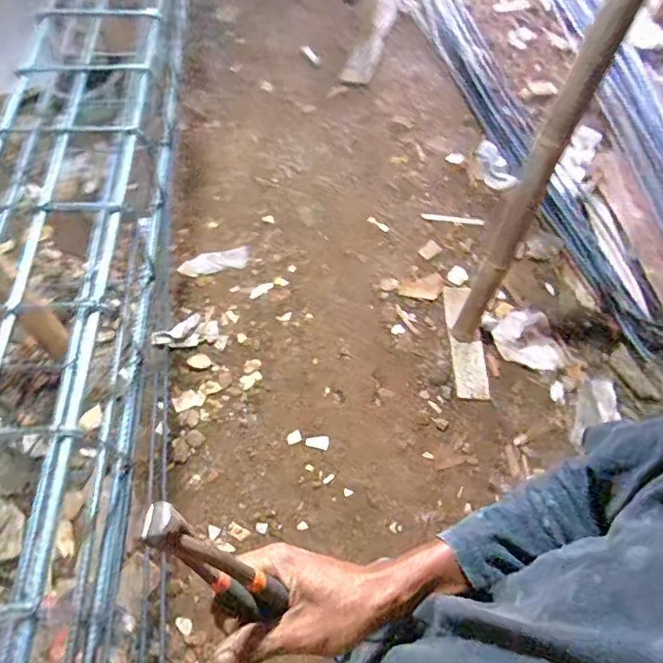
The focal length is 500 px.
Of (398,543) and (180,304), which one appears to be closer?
(398,543)

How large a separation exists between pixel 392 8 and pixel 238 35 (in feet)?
2.400

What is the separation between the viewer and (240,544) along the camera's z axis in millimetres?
1274

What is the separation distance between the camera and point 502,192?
175.3cm

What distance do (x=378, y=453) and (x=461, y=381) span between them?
1.058 feet

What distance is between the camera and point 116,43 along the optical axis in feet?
2.945

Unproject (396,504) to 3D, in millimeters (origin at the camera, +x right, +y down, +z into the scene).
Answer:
(168, 452, 1303)

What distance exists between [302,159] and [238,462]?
43.34 inches

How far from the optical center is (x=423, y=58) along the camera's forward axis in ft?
6.642

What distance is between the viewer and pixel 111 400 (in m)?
1.447

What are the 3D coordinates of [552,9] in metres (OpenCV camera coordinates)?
(0.923, -1.347, 2.142)

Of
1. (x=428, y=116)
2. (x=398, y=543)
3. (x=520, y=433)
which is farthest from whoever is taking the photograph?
(x=428, y=116)

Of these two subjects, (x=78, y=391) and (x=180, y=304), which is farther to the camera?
(x=180, y=304)

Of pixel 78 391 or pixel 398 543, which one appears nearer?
pixel 398 543

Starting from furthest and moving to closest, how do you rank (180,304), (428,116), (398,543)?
(428,116) → (180,304) → (398,543)

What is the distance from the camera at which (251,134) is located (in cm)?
186.3

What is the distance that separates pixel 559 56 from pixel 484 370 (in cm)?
144.9

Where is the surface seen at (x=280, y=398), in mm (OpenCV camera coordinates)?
(-151, 197, 1447)

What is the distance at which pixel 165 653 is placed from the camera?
1178 millimetres

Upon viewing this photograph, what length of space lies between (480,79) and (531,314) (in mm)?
1011

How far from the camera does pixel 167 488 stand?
1.334 metres

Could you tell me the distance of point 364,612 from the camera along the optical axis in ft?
1.212

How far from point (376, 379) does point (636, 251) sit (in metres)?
0.898
